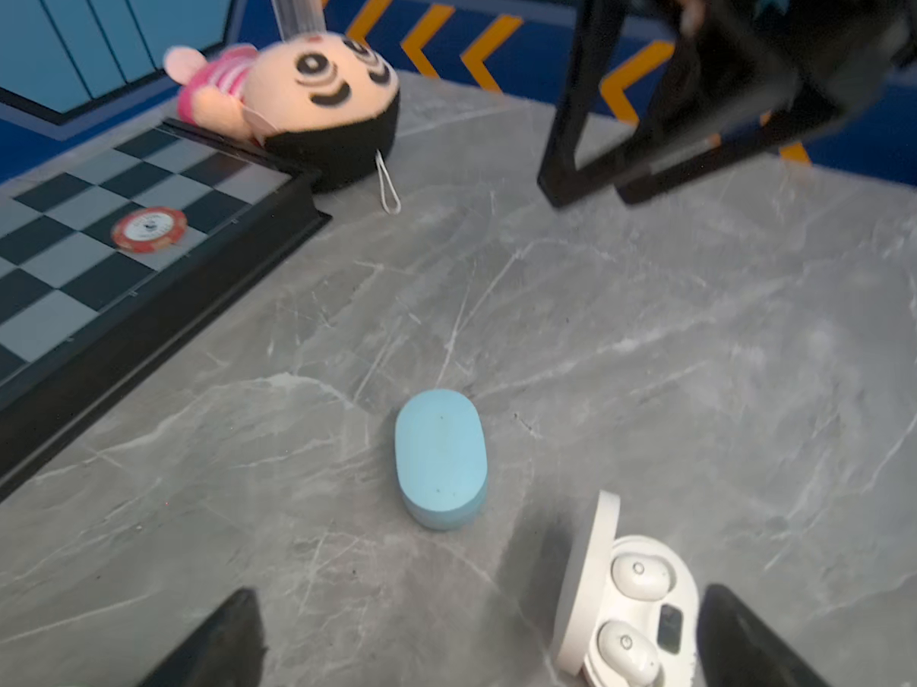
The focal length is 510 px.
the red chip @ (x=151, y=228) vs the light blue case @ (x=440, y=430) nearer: light blue case
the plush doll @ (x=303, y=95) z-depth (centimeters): 34.0
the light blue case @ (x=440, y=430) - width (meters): 0.039
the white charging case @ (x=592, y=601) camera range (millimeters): 170
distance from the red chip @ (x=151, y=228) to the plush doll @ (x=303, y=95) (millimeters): 124
